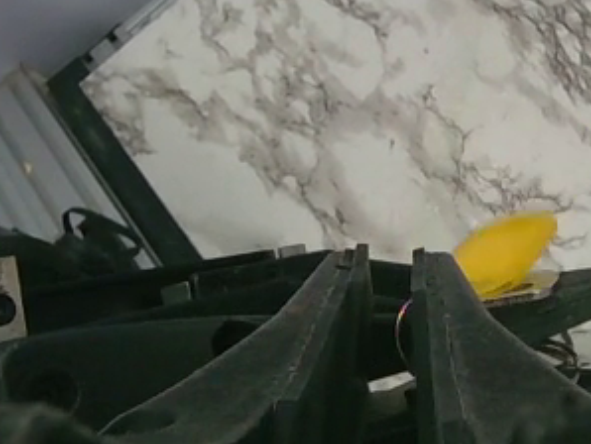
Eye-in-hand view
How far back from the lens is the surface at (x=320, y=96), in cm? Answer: 63.0cm
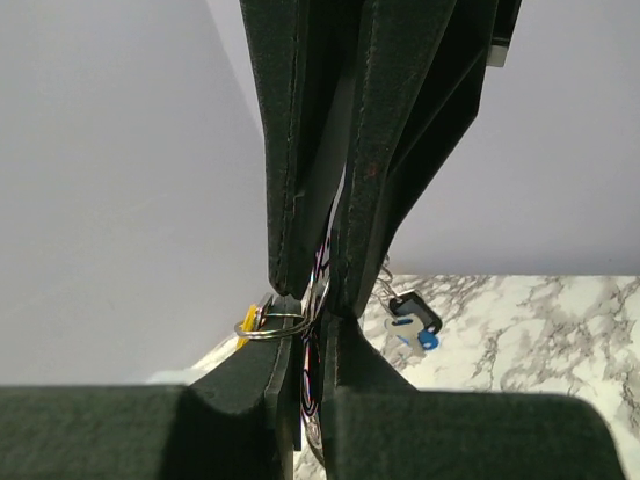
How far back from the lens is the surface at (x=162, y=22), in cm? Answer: 81.7cm
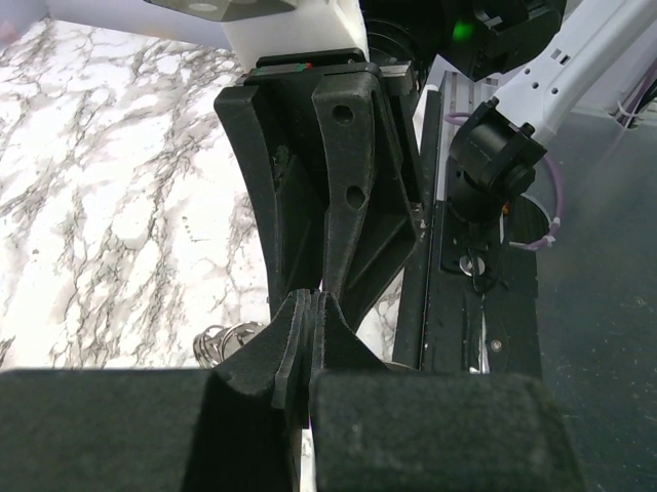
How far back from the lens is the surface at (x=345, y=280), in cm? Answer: 18.0cm
